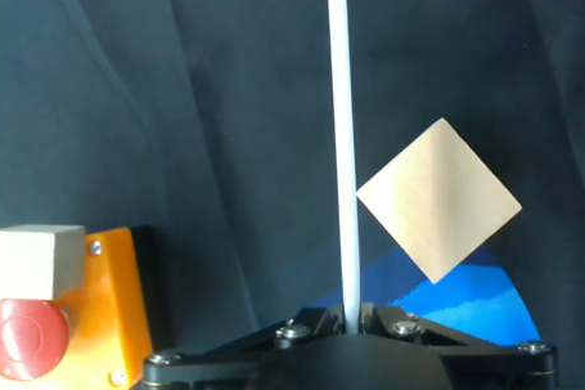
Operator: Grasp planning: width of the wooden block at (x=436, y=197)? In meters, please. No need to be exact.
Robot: ~0.06 meters
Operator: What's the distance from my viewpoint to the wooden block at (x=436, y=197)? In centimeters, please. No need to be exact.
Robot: ~29 centimeters
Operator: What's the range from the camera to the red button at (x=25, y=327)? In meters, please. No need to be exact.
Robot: ~0.26 meters
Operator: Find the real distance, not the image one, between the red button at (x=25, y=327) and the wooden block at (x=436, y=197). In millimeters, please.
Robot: ~198 millimeters
